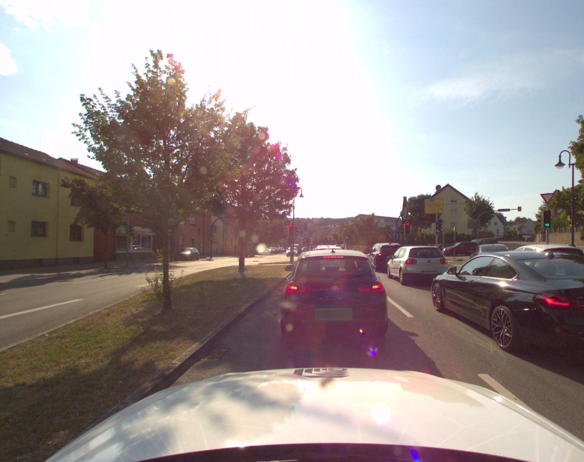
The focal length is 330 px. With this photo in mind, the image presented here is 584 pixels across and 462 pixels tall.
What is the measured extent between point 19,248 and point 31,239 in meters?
1.04

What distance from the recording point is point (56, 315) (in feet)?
25.5

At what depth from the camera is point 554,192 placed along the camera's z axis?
809 inches

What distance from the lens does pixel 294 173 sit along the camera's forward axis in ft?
55.5

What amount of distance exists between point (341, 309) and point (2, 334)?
6.03 m

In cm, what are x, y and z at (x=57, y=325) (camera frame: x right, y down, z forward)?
(-457, 184, 680)

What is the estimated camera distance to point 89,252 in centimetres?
2901

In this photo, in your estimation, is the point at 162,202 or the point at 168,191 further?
the point at 168,191

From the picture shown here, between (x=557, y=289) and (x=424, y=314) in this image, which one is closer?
(x=557, y=289)

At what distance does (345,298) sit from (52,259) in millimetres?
27157

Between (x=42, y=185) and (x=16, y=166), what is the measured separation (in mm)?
2310

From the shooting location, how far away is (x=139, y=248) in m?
37.2

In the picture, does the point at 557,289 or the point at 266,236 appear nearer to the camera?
the point at 557,289

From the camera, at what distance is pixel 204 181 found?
674 cm

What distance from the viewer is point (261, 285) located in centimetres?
1181

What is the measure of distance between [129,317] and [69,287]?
8922 millimetres

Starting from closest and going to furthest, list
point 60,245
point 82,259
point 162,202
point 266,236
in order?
point 162,202 < point 60,245 < point 82,259 < point 266,236

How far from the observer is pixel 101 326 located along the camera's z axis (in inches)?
240

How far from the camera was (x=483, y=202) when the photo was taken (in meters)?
53.8

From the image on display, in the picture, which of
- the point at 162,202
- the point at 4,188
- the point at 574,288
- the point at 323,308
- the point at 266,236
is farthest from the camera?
the point at 266,236

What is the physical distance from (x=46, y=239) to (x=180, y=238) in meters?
22.3

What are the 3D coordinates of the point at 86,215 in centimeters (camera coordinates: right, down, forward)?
(-1370, -102, 2352)

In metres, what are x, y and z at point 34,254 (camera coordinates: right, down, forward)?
(-17.24, 1.57, 23.75)
